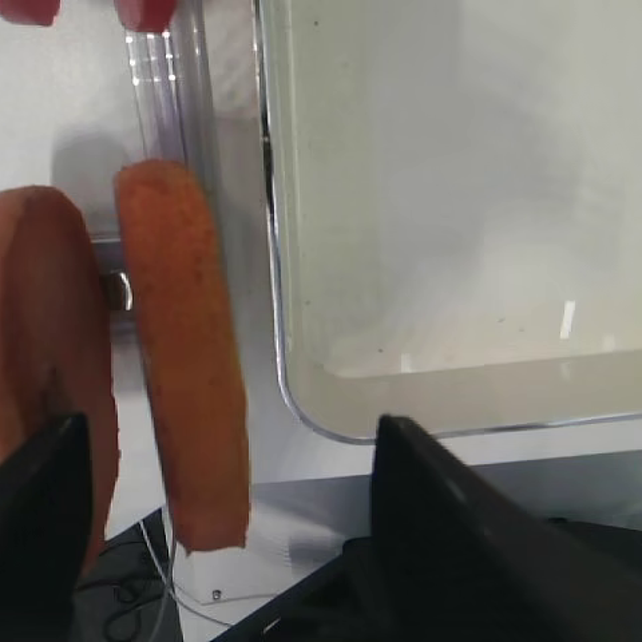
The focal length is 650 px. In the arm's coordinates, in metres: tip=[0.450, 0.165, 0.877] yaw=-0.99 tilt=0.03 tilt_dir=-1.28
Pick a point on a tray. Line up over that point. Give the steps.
Tray: at (285, 333)
Spot straight below the gripper: (234, 439)
Error right in the picture: about 0.021 m
Error up in the picture: about -0.019 m (as if seen from straight overhead; perspective puts the point's pixel above the landing spot)
Picture right, in the arm's axes = (cos(yaw), sin(yaw)) = (cos(-0.99), sin(-0.99)) = (0.549, -0.836)
Picture up, in the arm's axes = (-sin(yaw), cos(yaw)) = (0.836, 0.549)
Move = error right * picture right + error up * picture up = 0.021 * (0.549, -0.836) + (-0.019) * (0.836, 0.549) = (-0.004, -0.028) m
Goal = tip + move = (0.450, 0.165) + (-0.004, -0.028) = (0.446, 0.137) m
Length of the move = sqrt((-0.004)^2 + (-0.028)^2) = 0.028 m
Lined up before moving (within 0.02 m)? 0.028 >= 0.02, so no
